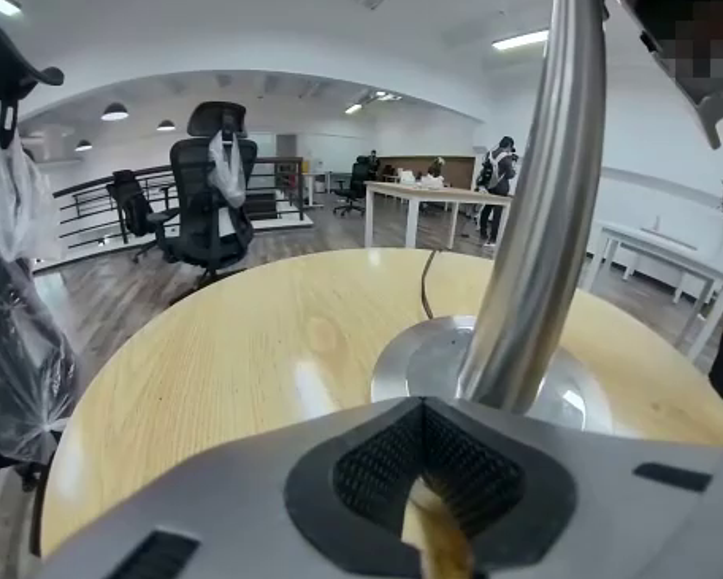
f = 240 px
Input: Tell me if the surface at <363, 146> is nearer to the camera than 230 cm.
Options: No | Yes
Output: No
